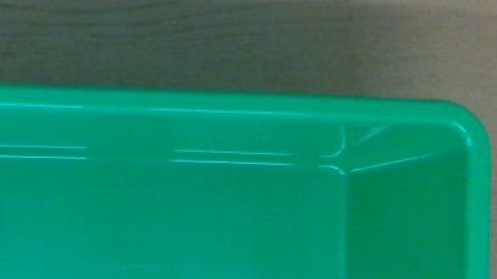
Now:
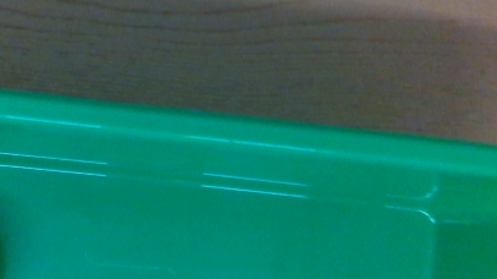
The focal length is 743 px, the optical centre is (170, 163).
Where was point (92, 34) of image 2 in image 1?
[33, 35]
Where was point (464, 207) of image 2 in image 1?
[364, 158]
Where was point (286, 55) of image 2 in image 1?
[205, 40]
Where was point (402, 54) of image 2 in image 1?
[306, 32]
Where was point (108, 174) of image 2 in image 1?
[56, 156]
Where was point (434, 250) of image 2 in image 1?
[346, 200]
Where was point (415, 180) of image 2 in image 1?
[307, 133]
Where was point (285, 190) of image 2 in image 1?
[213, 158]
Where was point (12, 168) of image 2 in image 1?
out of view
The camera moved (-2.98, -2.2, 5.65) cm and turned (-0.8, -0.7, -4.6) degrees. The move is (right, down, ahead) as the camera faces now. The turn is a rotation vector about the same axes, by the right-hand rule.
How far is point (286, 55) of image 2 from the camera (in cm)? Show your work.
Match in image 1: (205, 40)
Lens distortion: small
With the camera's turn undone = (205, 40) rotated by (0.8, 0.7, 4.6) degrees = (224, 33)
Shift in x = 224 − 286 = -62 px
Pixels from centre = 224 − 170 = 54 px
Depth = (focal length × move right − pixels from centre × move ahead) ÷ shift = (743 × (-2.98) − 54 × 5.65) ÷ (-62) = (-2214.14 − 305.1) ÷ (-62) = -2519.24 ÷ (-62) = 40.6 cm
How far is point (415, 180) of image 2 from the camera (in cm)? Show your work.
Match in image 1: (307, 133)
Lens distortion: small
With the camera's turn undone = (307, 133) rotated by (0.8, 0.7, 4.6) degrees = (319, 134)
Shift in x = 319 − 415 = -96 px
Pixels from centre = 319 − 170 = 149 px
Depth = (focal length × move right − pixels from centre × move ahead) ÷ shift = (743 × (-2.98) − 149 × 5.65) ÷ (-96) = (-2214.14 − 841.85) ÷ (-96) = -3055.99 ÷ (-96) = 31.8 cm
